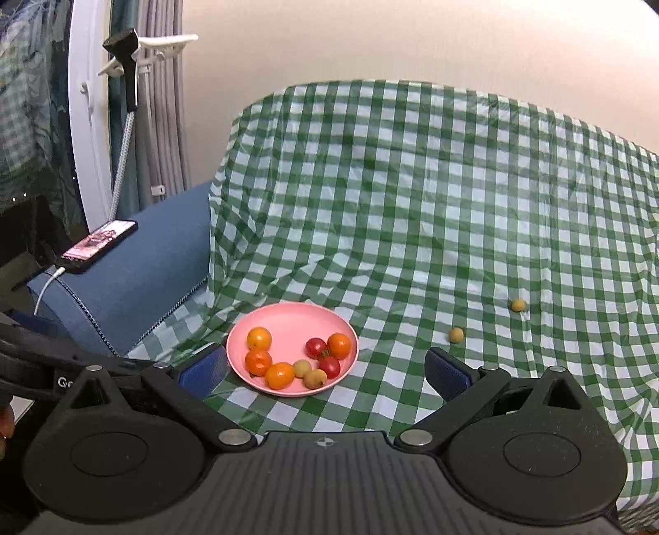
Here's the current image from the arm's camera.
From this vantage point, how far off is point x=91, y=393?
The depth of point x=91, y=393 is 6.8 centimeters.
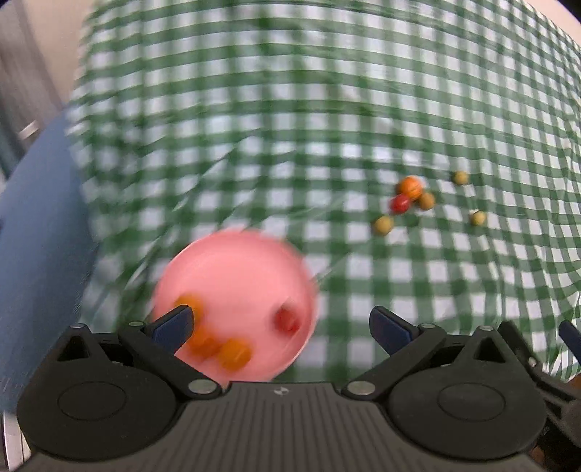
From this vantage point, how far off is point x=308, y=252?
The depth of point x=308, y=252 is 37.2 centimeters.
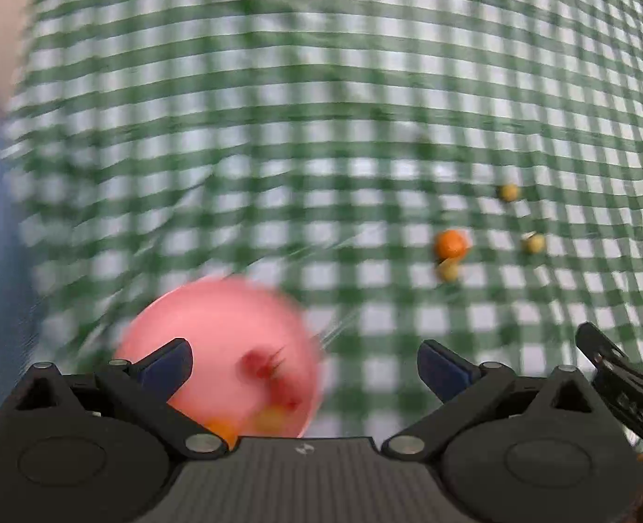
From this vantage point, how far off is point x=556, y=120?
The depth of point x=556, y=120 is 46.2 centimeters.
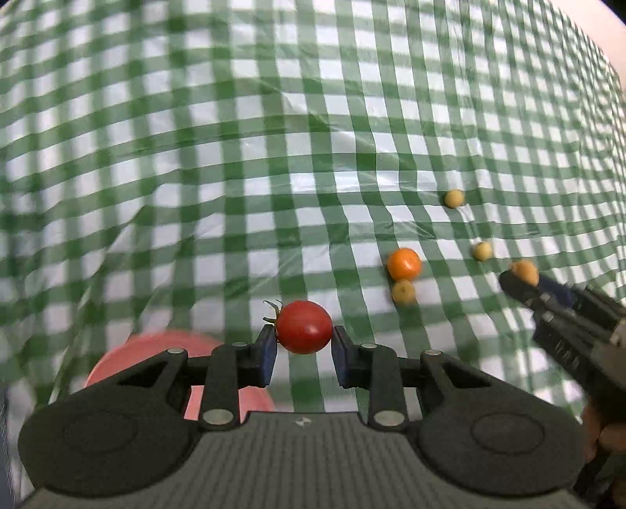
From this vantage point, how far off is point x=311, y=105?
The depth of point x=311, y=105 is 35.4 centimeters.
